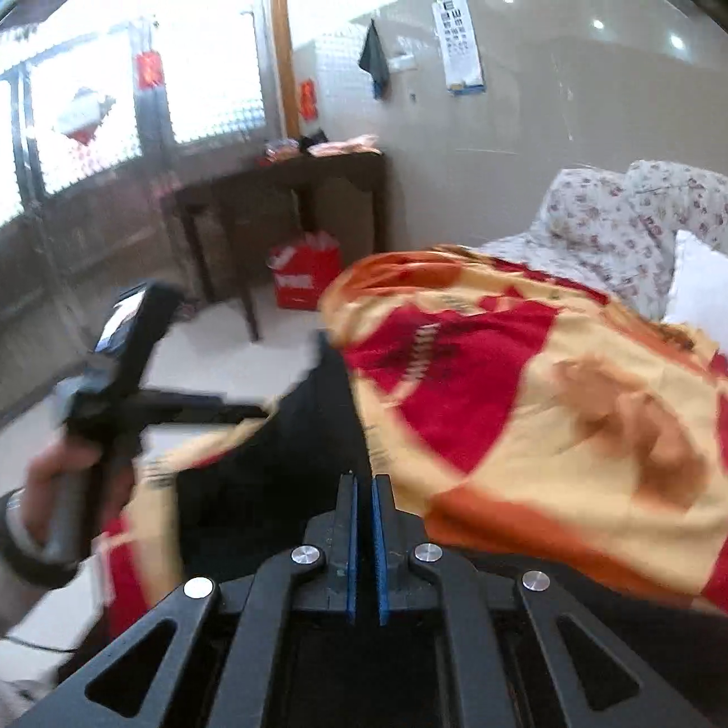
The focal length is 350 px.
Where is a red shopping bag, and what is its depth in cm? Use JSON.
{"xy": [304, 266], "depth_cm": 159.0}
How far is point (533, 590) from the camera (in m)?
0.06
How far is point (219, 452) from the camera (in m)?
0.34
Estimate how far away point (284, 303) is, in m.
1.78
